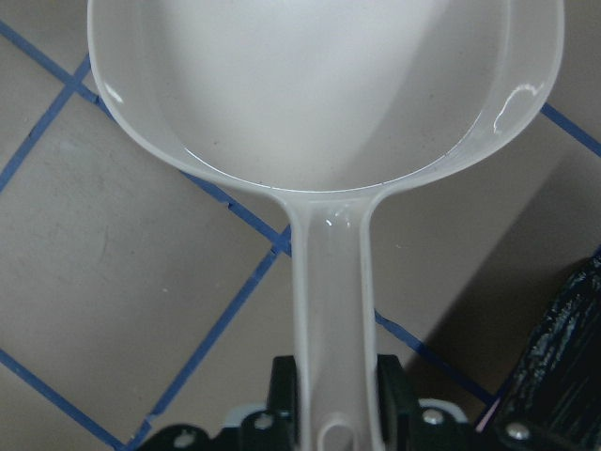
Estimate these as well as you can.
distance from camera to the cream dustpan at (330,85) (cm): 23.7
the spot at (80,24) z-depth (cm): 38.2
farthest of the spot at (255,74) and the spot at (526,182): spot at (526,182)
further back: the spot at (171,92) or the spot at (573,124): spot at (573,124)
